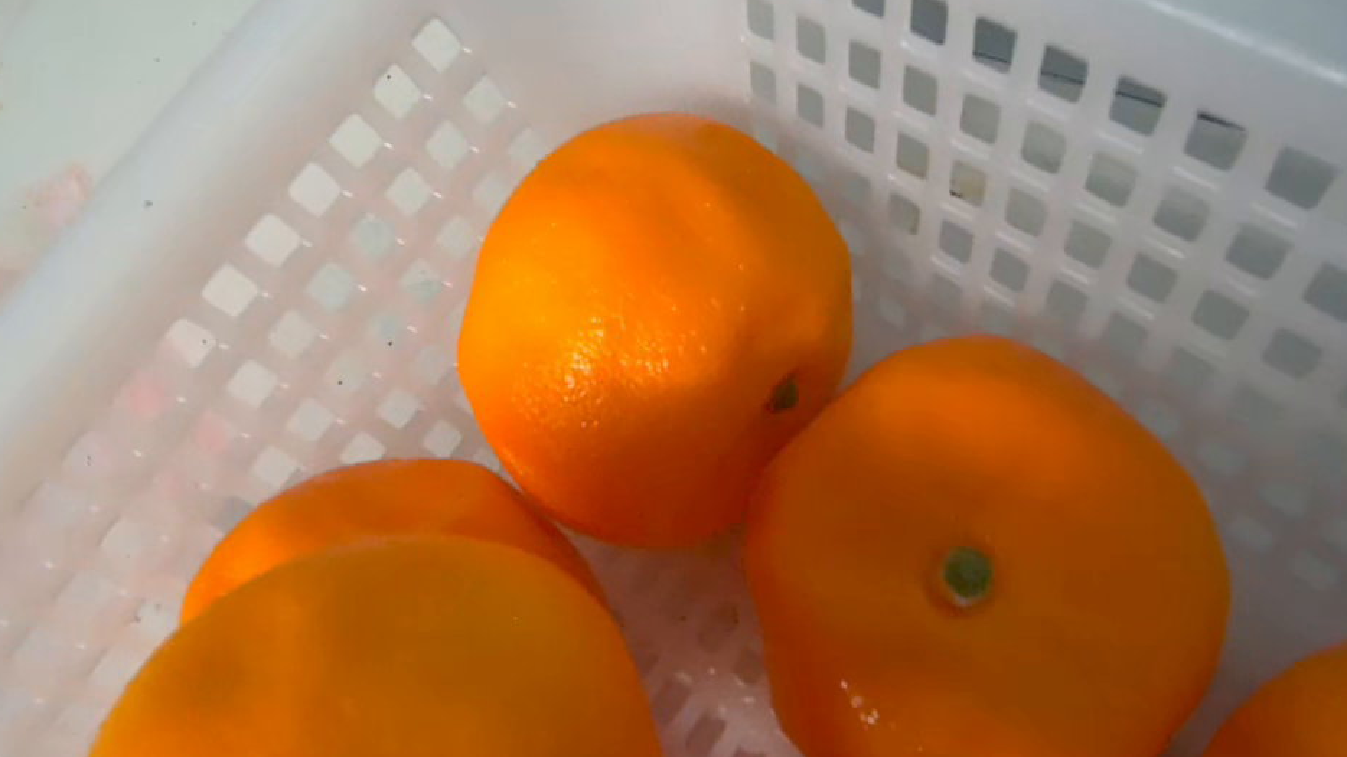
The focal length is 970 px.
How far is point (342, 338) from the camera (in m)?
0.18
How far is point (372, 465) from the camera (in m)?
0.17
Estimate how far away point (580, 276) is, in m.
0.16
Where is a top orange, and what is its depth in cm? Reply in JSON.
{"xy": [654, 343], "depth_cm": 16.0}
